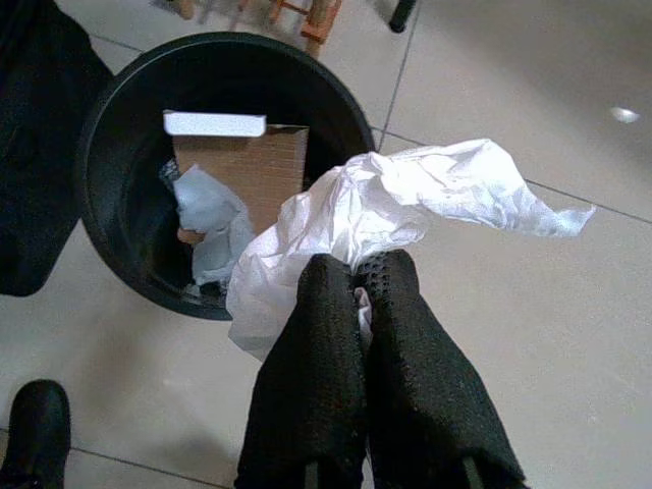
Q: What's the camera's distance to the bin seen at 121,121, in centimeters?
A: 37.4 centimeters
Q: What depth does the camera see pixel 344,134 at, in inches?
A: 15.5 inches
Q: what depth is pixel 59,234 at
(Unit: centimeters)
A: 53.1 centimeters
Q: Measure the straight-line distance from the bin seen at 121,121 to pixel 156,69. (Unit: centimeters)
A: 5.7 centimeters
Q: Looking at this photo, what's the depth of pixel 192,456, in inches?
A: 21.0 inches
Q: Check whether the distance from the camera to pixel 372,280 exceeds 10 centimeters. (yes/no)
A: no
